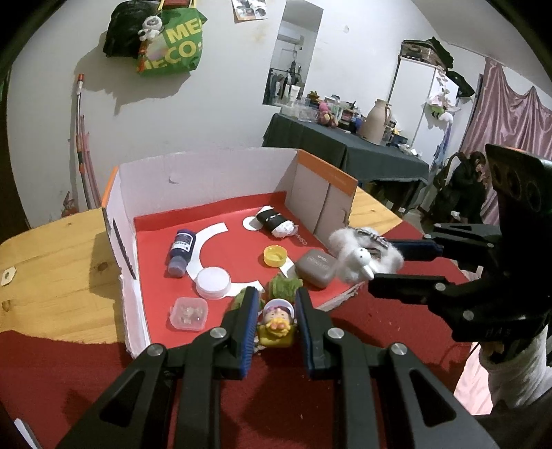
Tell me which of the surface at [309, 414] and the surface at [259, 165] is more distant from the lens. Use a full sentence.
Between the surface at [309, 414] and the surface at [259, 165], the more distant from the lens is the surface at [259, 165].
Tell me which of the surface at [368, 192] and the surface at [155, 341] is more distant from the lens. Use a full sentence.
Between the surface at [368, 192] and the surface at [155, 341], the more distant from the lens is the surface at [368, 192].
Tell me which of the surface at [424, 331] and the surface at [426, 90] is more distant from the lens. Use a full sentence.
Between the surface at [424, 331] and the surface at [426, 90], the more distant from the lens is the surface at [426, 90].
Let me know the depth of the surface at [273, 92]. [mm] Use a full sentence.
The distance from the camera to the surface at [273, 92] is 1260 mm.
